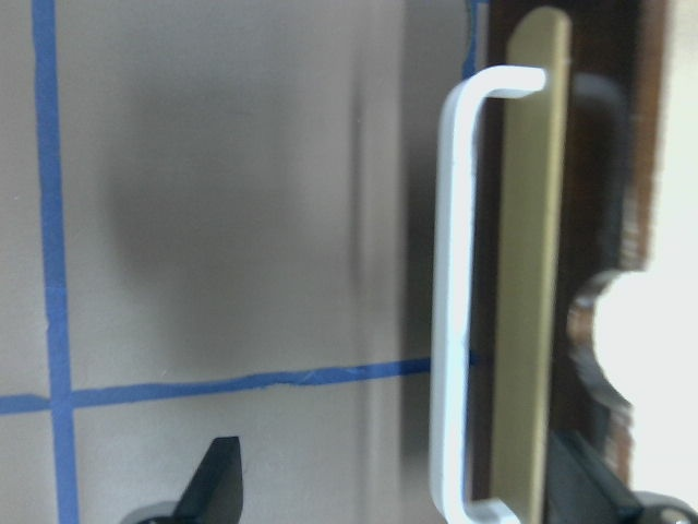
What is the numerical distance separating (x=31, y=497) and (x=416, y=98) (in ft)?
1.105

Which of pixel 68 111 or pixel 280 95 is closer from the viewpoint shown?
pixel 68 111

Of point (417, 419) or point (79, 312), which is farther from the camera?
point (417, 419)

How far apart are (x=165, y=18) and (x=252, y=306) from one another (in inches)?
6.83

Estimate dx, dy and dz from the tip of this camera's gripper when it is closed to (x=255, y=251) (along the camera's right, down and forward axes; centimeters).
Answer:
(-7.3, -6.4, 15.3)

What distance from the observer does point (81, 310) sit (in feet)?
0.930

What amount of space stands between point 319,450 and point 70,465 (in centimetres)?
14.9

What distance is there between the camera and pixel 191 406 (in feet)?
1.017

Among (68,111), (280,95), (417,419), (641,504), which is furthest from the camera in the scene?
(417,419)

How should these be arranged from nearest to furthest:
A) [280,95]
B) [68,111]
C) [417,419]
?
[68,111]
[280,95]
[417,419]

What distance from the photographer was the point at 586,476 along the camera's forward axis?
0.121 meters

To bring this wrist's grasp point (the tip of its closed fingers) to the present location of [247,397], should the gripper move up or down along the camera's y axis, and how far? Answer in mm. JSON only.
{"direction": "down", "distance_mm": 28}

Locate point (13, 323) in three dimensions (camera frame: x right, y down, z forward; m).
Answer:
(-0.184, 0.034, 0.273)

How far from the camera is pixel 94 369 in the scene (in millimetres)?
288

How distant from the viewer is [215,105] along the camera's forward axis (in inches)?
11.75

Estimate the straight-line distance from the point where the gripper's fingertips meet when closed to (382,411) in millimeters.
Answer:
199

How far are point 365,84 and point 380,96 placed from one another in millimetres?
12

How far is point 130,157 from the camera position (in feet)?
0.936

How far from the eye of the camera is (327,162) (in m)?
0.324

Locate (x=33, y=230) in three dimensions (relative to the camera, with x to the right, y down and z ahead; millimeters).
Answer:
(-173, -16, 271)

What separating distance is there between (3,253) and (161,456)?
5.79 inches

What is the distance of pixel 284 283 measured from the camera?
1.056 feet

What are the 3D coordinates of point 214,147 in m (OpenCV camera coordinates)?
(-0.083, -0.067, 0.300)

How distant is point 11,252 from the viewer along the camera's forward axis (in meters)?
0.268

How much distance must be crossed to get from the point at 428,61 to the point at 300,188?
124mm

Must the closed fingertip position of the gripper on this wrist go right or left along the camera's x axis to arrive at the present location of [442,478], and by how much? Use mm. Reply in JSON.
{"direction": "right", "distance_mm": 29}
